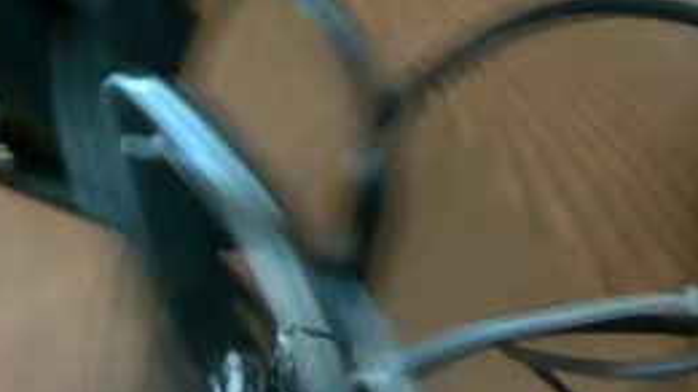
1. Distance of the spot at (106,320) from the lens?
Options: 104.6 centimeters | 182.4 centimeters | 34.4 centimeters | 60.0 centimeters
60.0 centimeters
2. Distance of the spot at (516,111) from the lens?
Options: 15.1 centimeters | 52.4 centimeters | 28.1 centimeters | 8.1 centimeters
52.4 centimeters
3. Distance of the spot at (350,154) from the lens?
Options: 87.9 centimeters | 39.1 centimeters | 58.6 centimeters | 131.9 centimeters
58.6 centimeters
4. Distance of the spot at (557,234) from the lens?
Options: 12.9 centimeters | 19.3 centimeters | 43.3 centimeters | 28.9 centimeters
43.3 centimeters
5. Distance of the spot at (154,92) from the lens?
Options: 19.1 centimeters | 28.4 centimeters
19.1 centimeters
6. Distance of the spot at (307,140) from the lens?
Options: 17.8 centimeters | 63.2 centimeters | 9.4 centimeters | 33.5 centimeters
63.2 centimeters
